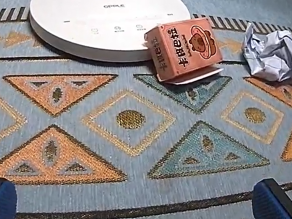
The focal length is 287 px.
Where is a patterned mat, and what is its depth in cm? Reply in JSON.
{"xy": [87, 123], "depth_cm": 18.2}
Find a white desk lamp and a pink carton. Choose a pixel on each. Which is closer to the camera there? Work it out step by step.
White desk lamp: at (109, 10), depth ≈ 25.7 cm
Pink carton: at (183, 52), depth ≈ 21.1 cm
Depths: 21.1 < 25.7
Closer to the camera: pink carton
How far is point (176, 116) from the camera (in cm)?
19.9
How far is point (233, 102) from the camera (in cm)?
21.8
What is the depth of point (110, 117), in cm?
18.9
